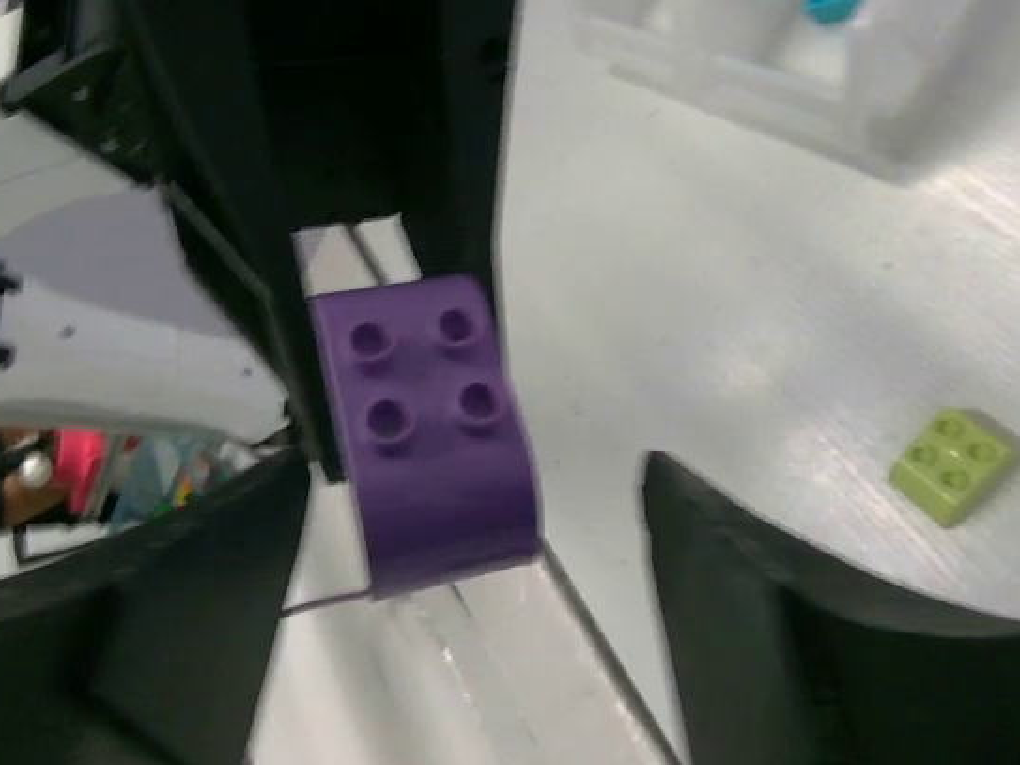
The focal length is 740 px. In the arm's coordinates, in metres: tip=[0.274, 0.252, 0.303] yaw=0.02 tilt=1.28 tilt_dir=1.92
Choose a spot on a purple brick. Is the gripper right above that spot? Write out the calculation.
Purple brick: at (432, 440)
Going straight down, the gripper lands at: (472, 463)
Gap right in the picture ≈ 0.010 m, ignoring height (the point only appears left of the landing spot because of the viewpoint)
Gap up in the picture ≈ 0.001 m
Picture right, in the arm's axes = (cos(yaw), sin(yaw)) = (cos(0.02), sin(0.02)) = (1.000, 0.020)
Picture up, in the arm's axes = (-sin(yaw), cos(yaw)) = (-0.020, 1.000)
Move = gap right · picture right + gap up · picture up = 0.010 · (1.000, 0.020) + 0.001 · (-0.020, 1.000) = (0.010, 0.001) m
Target = tip + move = (0.274, 0.252) + (0.010, 0.001) = (0.284, 0.253) m
Distance to move = √(0.010² + 0.001²) = 0.010 m
Lined up (within 0.02 m)? 0.010 < 0.02, so yes
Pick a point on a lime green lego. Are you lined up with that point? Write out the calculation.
Lime green lego: at (958, 461)
Going straight down, the gripper lands at: (472, 463)
Gap right in the picture ≈ 0.010 m
Gap up in the picture ≈ 0.025 m
Picture right, in the arm's axes = (cos(yaw), sin(yaw)) = (cos(0.02), sin(0.02)) = (1.000, 0.020)
Picture up, in the arm's axes = (-sin(yaw), cos(yaw)) = (-0.020, 1.000)
Move = gap right · picture right + gap up · picture up = 0.010 · (1.000, 0.020) + 0.025 · (-0.020, 1.000) = (0.009, 0.025) m
Target = tip + move = (0.274, 0.252) + (0.009, 0.025) = (0.283, 0.277) m
Distance to move = √(0.009² + 0.025²) = 0.027 m
Lined up (within 0.02 m)? 0.027 ≥ 0.02, so no
